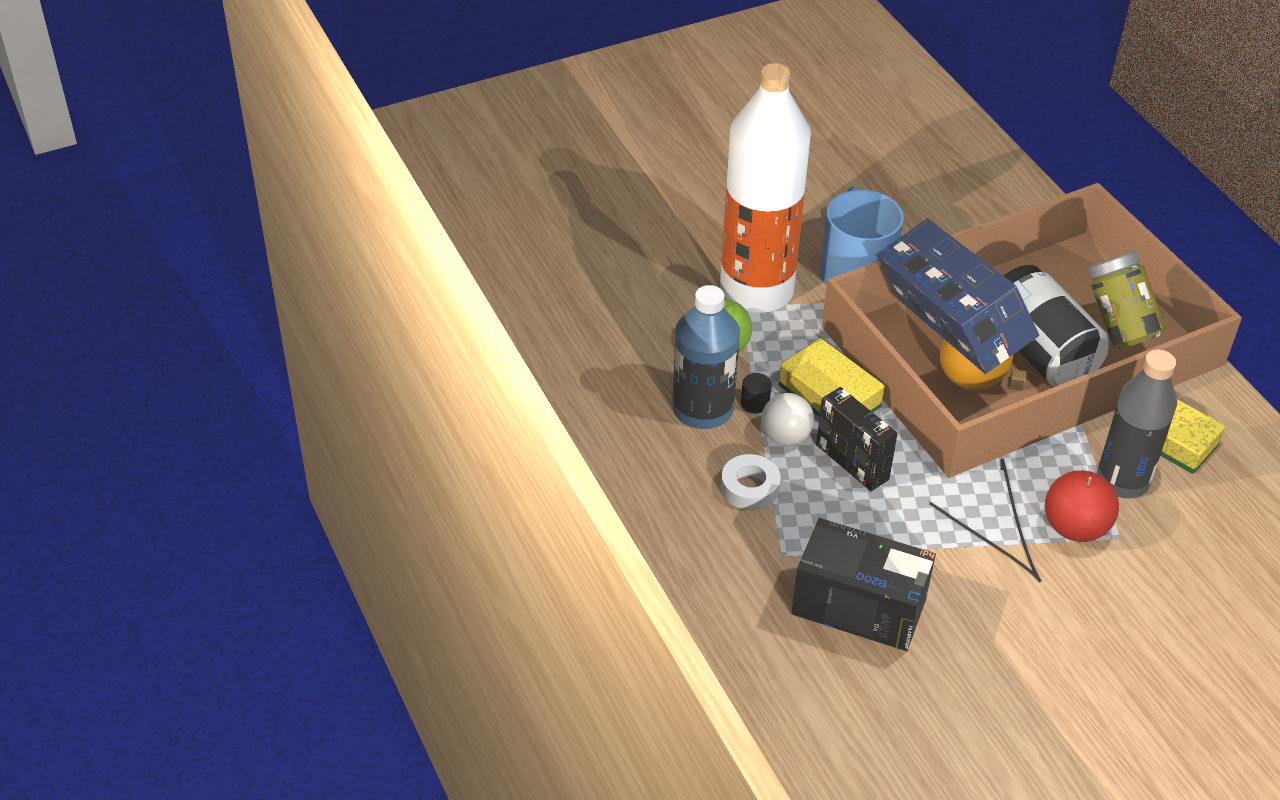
the sponge seen at (x=828, y=375) depth value ... 2.02 m
the bottle seen at (x=705, y=362) depth value ... 1.93 m
pixel (x=1155, y=639) depth value ... 1.82 m
